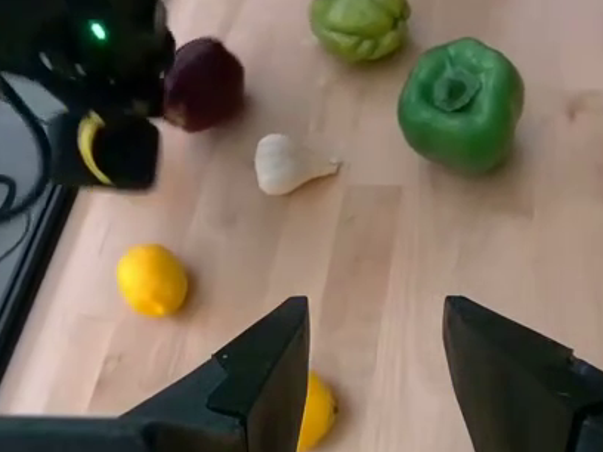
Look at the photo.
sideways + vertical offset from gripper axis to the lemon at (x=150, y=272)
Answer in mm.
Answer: 152 millimetres to the left and 92 millimetres down
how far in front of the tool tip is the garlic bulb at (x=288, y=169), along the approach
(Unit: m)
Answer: about 0.273 metres
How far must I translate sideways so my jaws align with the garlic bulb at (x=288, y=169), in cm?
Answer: 4.6 centimetres to the left
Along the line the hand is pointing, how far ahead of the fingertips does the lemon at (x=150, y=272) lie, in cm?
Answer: about 24.1 centimetres
